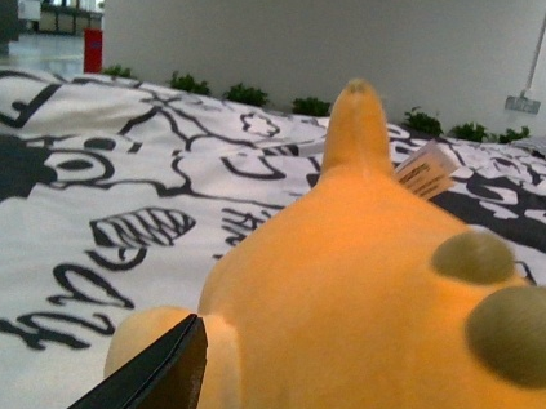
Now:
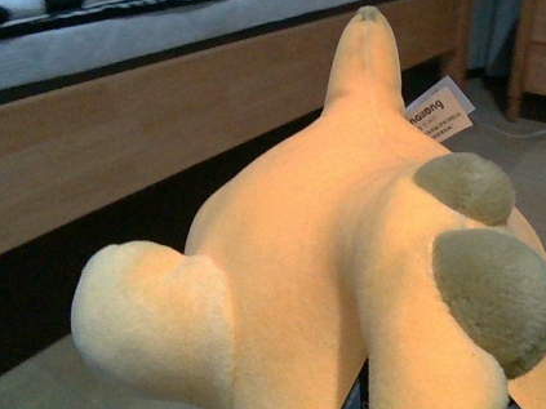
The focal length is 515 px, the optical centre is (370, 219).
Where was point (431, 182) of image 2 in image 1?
moved
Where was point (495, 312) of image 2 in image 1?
moved
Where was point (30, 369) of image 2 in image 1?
out of view
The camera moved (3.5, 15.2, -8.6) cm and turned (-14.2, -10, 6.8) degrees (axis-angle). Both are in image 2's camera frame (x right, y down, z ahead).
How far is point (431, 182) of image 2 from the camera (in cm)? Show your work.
Same point in image 1: it moved, so can't triangulate
Depth by eye ≈ 8.6 cm
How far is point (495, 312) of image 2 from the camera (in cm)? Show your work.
Same point in image 1: it moved, so can't triangulate
Depth by eye ≈ 6.8 cm
